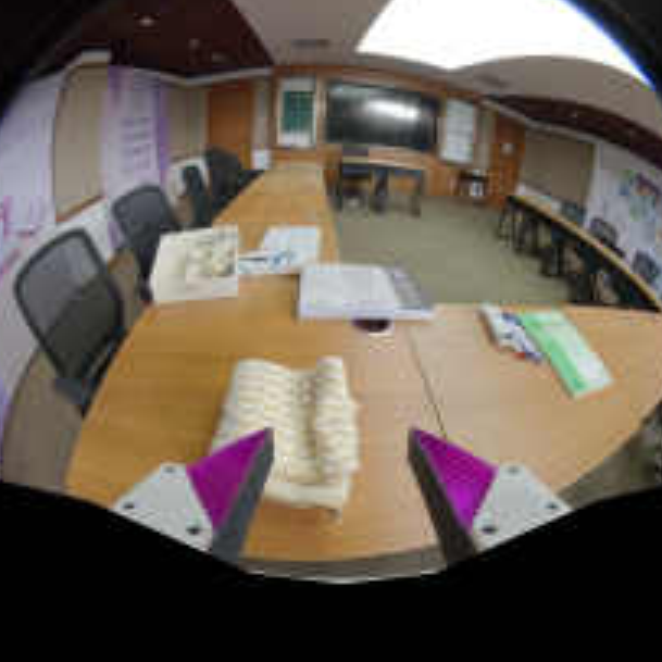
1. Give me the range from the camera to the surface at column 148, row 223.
1.18 m
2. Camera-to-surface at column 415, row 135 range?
4.55 m
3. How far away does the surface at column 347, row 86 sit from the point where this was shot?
3.84 m
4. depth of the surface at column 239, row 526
0.08 m
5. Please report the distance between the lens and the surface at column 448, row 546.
0.07 m
